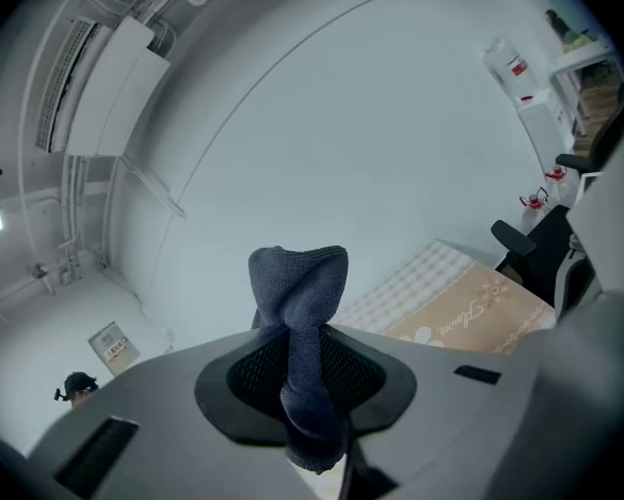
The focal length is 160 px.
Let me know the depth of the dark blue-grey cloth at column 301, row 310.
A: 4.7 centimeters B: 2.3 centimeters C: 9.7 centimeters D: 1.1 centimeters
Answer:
C
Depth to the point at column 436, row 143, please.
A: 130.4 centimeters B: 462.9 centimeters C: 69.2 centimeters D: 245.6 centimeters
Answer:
C
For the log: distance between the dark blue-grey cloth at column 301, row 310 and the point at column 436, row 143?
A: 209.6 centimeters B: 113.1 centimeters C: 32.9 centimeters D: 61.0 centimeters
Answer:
B
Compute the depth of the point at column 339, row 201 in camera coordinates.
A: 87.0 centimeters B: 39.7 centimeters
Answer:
A
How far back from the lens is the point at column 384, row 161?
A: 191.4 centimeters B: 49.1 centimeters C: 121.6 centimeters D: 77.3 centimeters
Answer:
D
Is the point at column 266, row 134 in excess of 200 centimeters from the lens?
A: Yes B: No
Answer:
B
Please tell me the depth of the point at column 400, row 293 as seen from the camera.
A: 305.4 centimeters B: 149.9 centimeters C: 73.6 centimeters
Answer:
C
